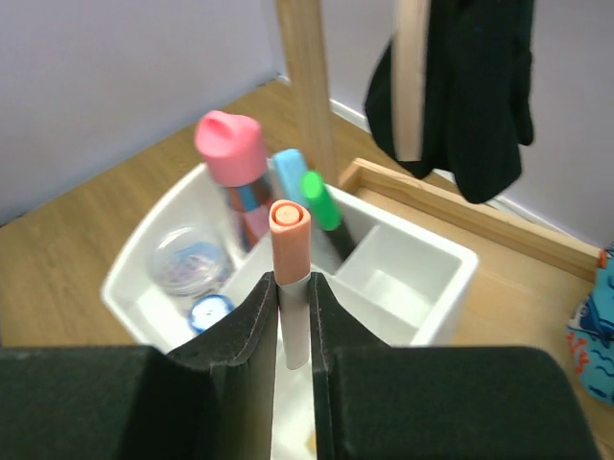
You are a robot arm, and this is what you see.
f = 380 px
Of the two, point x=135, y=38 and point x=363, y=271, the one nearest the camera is point x=363, y=271.
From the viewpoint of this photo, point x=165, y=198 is 0.31 meters away.
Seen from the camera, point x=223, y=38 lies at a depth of 0.84 meters.
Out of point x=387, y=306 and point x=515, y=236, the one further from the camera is point x=515, y=236.
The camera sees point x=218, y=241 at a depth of 0.28 meters.
